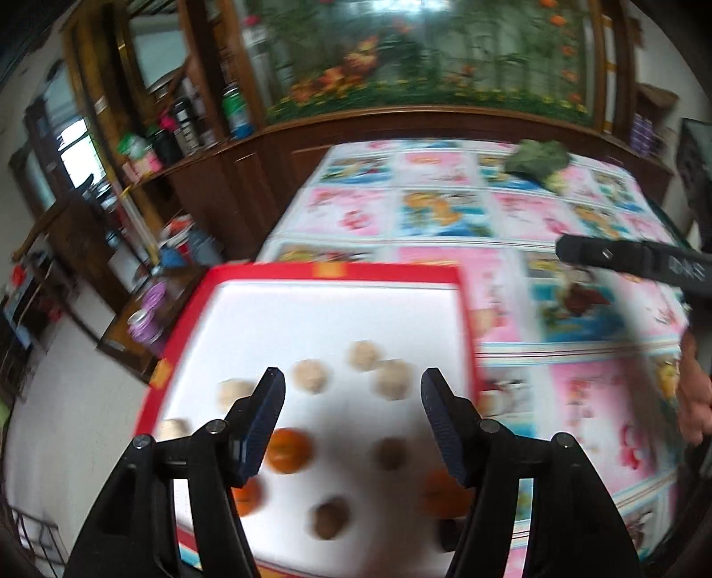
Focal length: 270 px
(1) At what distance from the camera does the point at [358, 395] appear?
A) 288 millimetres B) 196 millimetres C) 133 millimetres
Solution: B
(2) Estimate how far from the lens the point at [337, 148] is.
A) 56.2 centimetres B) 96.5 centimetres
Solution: A
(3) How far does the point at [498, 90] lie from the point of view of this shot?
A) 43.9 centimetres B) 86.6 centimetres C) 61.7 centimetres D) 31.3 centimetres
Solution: B
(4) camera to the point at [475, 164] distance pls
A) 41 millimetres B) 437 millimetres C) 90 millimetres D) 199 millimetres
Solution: B
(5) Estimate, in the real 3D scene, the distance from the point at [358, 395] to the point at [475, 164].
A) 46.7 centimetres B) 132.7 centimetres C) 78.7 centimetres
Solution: A
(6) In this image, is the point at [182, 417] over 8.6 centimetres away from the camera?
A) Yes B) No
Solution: A
